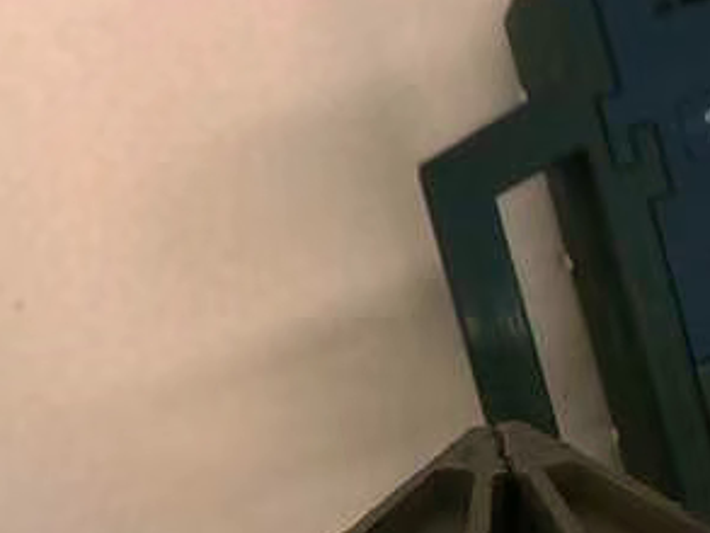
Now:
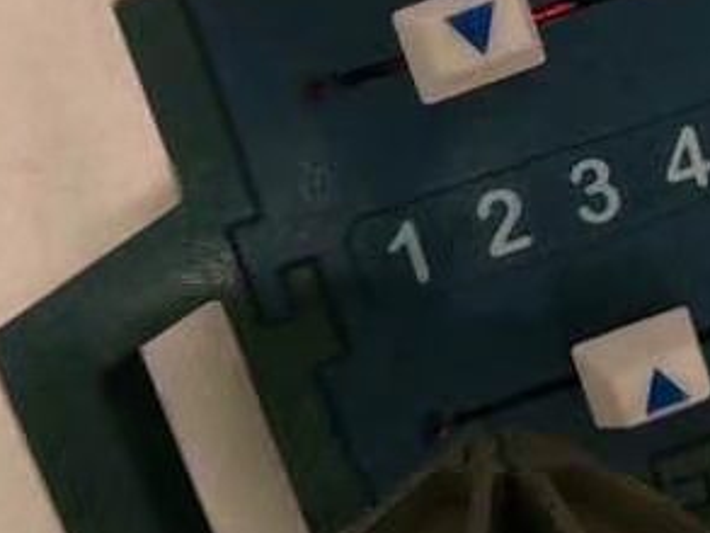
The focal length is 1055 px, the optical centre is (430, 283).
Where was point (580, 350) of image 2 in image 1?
out of view
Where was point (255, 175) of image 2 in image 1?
[617, 62]
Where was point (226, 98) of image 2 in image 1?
[601, 8]
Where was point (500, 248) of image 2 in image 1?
out of view
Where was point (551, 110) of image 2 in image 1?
out of view
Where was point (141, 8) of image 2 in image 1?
out of view
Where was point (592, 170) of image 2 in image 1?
out of view
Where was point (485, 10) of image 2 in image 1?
out of view
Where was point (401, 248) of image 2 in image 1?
out of view
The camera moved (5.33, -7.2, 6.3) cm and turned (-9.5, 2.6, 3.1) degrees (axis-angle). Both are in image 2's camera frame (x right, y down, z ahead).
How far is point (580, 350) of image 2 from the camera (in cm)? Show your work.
Match in image 1: out of view, so can't triangulate
Depth ≈ 16.1 cm
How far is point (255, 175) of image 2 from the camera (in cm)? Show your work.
Match in image 1: (617, 62)
Lens distortion: small
Without the rotation = (617, 62) rotated by (9.5, -2.6, -3.1) degrees = (559, -136)
Disparity in y = -136 − 175 = -311 px
Pixels from centre = -136 − 283 = -419 px
Depth = (focal length × move down − pixels from centre × move ahead) / disparity = (1055 × (-7.2) − (-419) × 6.3) / (-311) = (-7596 − (-2639.7)) / (-311) = -4956.3 / (-311) = 15.9 cm
